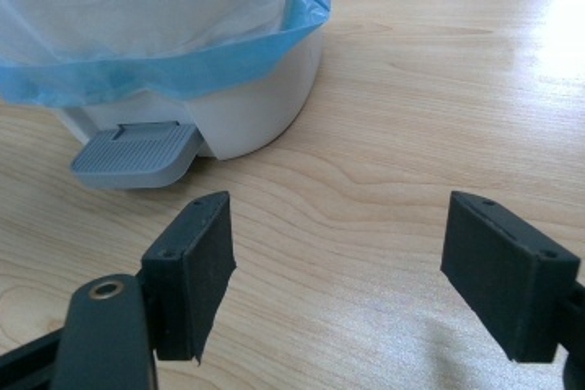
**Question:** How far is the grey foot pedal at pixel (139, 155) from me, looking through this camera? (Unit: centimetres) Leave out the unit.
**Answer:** 18.2

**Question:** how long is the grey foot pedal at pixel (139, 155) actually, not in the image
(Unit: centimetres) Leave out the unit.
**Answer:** 6.8

